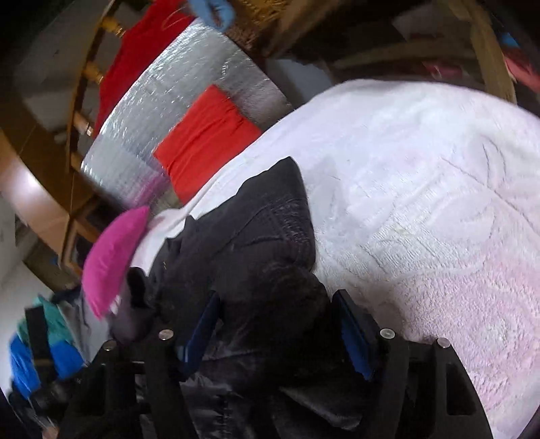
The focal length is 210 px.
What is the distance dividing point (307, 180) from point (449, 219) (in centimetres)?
15.2

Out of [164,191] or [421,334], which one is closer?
[421,334]

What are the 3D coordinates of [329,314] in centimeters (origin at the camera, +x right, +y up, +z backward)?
(3.1, -4.3, -10.7)

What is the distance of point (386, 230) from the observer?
0.386 feet

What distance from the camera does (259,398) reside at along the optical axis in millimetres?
84

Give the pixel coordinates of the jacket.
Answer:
[256, 236]

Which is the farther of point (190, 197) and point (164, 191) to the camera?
point (164, 191)

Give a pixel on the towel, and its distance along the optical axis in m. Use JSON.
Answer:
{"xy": [421, 188], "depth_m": 0.113}

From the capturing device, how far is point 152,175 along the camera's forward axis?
0.859 meters

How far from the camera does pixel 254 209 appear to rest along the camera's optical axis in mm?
179

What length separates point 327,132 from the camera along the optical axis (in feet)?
0.851

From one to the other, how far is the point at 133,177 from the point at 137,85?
45.9cm

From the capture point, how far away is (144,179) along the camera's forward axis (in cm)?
85.9

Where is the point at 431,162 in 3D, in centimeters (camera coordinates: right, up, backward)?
(12.0, 5.7, -11.6)

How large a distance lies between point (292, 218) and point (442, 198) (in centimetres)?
10.9

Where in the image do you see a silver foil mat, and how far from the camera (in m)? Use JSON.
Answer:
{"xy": [168, 101], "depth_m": 0.666}

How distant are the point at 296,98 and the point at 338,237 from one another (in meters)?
0.884

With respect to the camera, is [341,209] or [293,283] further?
[341,209]

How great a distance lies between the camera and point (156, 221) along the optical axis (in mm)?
619

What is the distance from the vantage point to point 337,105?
1.002ft
